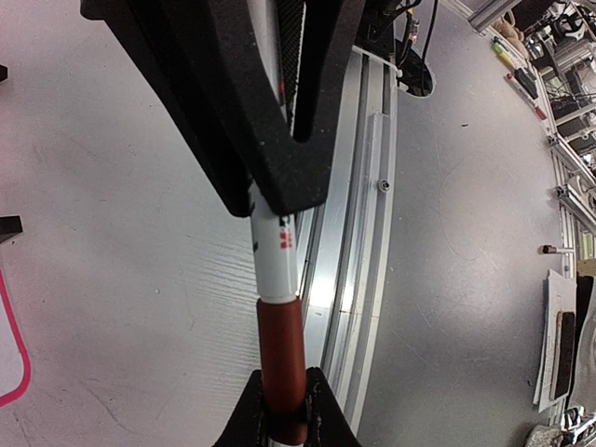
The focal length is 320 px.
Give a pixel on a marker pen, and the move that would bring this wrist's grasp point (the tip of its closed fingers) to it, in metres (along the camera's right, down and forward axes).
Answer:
(276, 261), offset (-0.003, -0.042, -0.024)

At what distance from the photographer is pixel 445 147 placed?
1.130 ft

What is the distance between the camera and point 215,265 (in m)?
0.238

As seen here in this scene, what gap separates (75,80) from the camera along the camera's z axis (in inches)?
8.85

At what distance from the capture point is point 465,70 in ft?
1.359

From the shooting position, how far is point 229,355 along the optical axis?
0.225 meters

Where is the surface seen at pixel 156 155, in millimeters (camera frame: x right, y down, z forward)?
(-108, -51, 239)

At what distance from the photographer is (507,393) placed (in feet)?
1.000

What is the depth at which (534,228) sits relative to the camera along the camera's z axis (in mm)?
391

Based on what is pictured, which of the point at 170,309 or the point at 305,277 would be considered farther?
the point at 305,277

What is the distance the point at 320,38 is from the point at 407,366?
0.932 feet

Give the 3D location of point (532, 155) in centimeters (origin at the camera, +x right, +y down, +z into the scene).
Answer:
(42.8, -10.9, 44.0)

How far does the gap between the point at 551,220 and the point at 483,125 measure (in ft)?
0.736

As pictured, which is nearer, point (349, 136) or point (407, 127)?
point (349, 136)

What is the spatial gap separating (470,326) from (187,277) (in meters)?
0.297

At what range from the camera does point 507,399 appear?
302 millimetres

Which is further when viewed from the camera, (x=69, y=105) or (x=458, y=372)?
(x=458, y=372)

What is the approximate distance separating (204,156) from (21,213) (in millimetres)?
227
